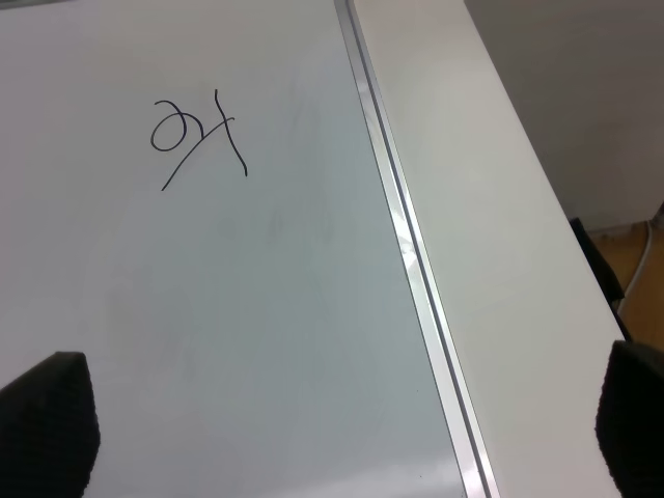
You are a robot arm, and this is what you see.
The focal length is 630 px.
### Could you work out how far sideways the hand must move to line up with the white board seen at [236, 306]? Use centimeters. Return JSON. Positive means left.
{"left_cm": 6.3}

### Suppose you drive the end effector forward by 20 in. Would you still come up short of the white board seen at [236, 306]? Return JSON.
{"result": false}

